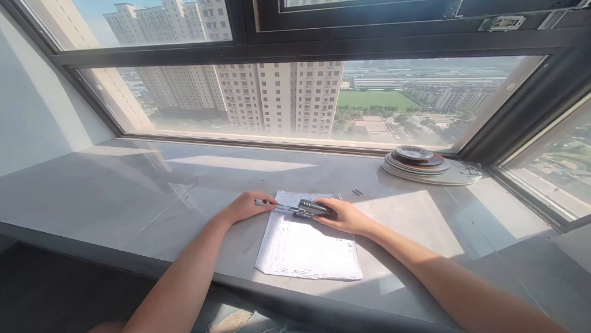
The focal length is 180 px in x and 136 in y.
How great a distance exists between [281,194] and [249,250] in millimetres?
230

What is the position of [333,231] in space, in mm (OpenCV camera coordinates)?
(90, 208, 413)

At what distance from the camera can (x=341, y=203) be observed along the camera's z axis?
0.41m

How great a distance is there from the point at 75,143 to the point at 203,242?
1158 millimetres

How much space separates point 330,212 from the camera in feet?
1.34

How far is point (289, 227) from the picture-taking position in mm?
425

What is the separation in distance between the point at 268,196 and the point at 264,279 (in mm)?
236

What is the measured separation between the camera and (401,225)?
1.450ft

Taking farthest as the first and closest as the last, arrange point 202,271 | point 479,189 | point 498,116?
1. point 498,116
2. point 479,189
3. point 202,271

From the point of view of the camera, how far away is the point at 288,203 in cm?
50.2

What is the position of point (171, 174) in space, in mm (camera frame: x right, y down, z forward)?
(-472, 42, 645)

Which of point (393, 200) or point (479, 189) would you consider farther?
point (479, 189)

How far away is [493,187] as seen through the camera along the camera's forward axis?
61.3 cm

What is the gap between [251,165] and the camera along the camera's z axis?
71.9cm

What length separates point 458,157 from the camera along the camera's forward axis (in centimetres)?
76.8

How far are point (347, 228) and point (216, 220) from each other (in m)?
0.29

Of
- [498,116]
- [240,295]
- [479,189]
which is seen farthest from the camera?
[498,116]

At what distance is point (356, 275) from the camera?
32.0cm

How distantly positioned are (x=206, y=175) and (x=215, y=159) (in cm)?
15.8

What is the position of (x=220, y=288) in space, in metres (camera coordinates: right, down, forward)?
(-0.212, 0.455, 0.442)

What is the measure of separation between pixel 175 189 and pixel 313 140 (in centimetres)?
71.2

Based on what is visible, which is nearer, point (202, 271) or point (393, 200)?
point (202, 271)

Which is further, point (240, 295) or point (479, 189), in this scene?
point (479, 189)
